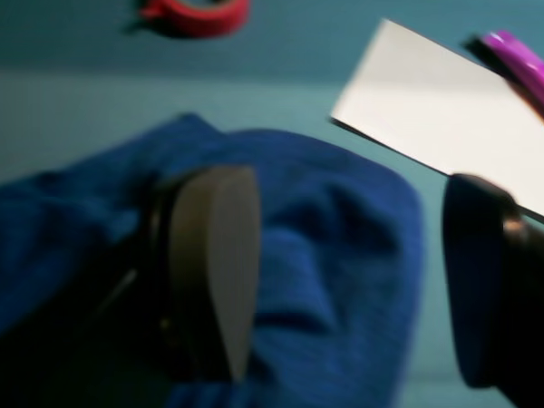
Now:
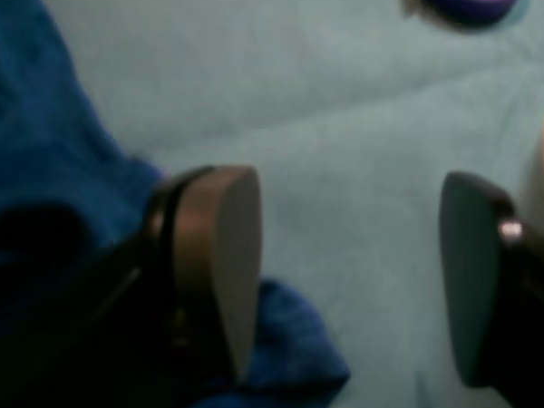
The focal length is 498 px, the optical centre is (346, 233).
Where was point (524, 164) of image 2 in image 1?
out of view
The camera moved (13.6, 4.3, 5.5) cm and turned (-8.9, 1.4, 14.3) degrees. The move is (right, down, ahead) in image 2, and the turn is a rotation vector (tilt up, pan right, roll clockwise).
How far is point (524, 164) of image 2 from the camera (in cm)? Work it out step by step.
In image 1: out of view, so can't triangulate
Depth ≈ 19.5 cm
